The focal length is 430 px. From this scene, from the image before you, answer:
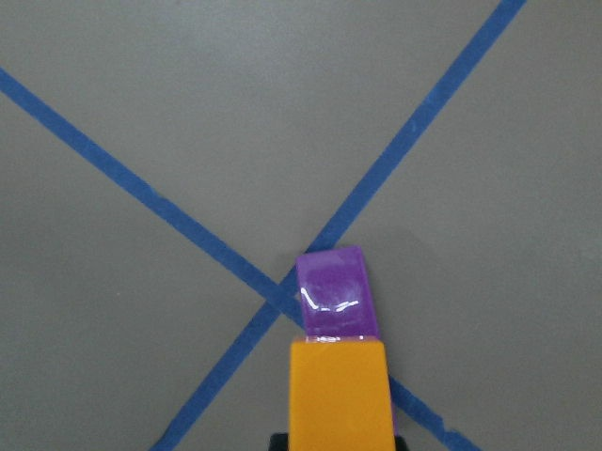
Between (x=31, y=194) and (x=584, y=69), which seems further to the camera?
(x=31, y=194)

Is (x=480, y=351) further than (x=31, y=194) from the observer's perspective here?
No

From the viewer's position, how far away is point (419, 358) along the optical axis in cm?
21.3

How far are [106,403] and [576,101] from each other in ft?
0.92

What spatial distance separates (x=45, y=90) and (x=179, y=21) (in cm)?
8.1

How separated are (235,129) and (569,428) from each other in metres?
0.22

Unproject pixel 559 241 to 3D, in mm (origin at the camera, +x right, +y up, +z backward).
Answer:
(123, -8, -208)

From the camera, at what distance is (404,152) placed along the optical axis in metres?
0.22

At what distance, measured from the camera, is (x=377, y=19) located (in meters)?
0.22

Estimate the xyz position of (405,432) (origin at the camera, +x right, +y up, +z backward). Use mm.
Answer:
(51, -102, -213)

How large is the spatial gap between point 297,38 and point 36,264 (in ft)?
0.60

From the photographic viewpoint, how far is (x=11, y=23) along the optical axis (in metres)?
0.24

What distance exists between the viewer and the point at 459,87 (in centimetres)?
21.4

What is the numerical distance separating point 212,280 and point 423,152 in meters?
0.12

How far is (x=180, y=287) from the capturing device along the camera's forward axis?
0.736ft

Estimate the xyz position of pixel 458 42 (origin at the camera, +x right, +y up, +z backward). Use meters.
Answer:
(0.077, 0.090, -0.214)

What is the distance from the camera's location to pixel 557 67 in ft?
0.69

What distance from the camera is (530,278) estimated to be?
0.686 feet

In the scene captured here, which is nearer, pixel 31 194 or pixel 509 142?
pixel 509 142

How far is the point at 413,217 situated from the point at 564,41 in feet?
0.37

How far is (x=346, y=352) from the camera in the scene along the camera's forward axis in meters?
0.14
